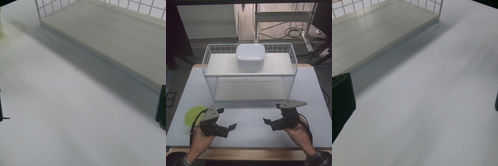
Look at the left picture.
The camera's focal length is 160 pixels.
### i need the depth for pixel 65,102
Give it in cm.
About 23.0 centimeters from the camera.

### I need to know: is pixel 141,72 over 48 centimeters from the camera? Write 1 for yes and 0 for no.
0

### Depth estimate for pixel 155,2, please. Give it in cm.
40.6 centimeters.

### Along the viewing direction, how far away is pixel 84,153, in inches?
Looks like 7.3 inches.

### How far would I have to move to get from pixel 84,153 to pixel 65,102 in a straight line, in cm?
It comes to 7.5 centimeters.

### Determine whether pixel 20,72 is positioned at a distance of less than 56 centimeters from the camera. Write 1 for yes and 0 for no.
1

